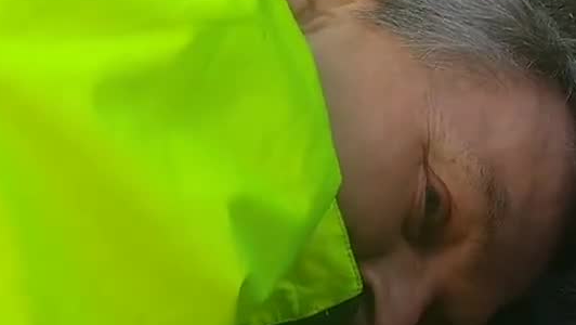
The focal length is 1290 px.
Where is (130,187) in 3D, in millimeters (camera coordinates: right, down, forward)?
(-76, 12, 622)

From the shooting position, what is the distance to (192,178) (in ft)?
2.14

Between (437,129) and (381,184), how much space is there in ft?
0.20

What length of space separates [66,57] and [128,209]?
0.27 feet

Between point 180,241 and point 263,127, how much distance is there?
0.11 meters

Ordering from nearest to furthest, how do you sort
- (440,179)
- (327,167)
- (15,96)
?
(15,96)
(327,167)
(440,179)

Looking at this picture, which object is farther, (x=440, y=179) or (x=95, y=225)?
(x=440, y=179)

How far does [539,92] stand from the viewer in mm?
942

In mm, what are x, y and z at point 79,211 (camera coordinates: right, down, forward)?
(-100, 24, 620)

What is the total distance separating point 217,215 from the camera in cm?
65

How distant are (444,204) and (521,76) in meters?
0.12

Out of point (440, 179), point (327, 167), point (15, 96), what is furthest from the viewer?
point (440, 179)

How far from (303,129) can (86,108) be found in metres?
0.15

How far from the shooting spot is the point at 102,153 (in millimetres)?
619

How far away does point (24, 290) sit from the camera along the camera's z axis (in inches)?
23.0

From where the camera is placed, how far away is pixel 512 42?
3.12ft

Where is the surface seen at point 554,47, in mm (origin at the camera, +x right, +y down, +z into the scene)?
(203, -88, 984)

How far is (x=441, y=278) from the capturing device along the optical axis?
0.91m

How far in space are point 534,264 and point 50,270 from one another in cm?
45

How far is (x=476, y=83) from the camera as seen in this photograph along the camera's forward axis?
2.99ft

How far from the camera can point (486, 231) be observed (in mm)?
896

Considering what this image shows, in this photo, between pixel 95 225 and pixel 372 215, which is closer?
pixel 95 225

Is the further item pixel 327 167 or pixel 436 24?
pixel 436 24
